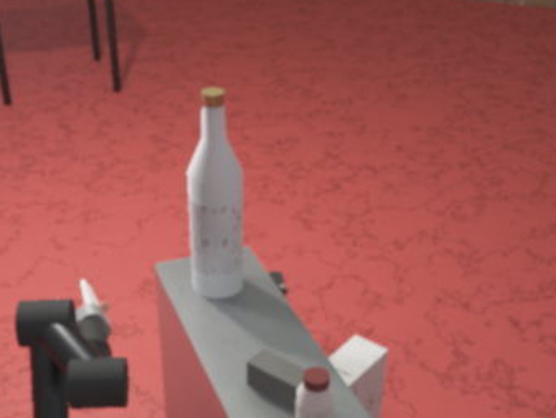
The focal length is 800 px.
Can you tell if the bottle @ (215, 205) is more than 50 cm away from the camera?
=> yes
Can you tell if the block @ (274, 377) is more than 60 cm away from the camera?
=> yes
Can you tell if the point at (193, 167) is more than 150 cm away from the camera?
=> no
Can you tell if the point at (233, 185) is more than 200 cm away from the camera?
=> no
